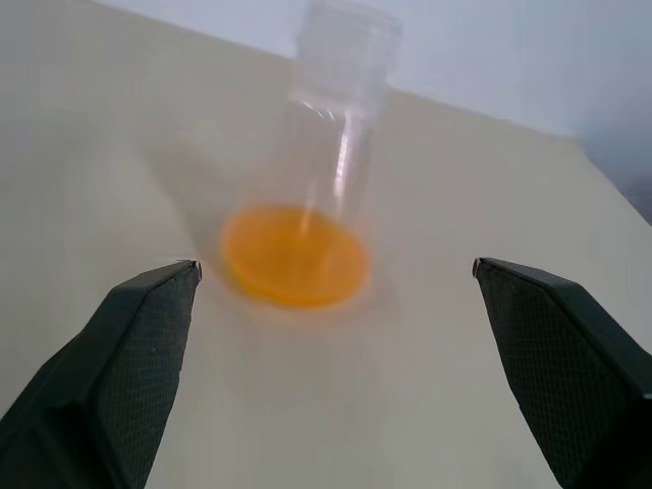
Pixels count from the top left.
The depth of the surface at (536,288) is 0.074 m.
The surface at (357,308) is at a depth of 0.258 m.
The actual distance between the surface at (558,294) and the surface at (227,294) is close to 0.200 m.
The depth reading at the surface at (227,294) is 0.244 m.
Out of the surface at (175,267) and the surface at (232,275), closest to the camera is the surface at (175,267).
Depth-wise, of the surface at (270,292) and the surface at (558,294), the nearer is the surface at (558,294).
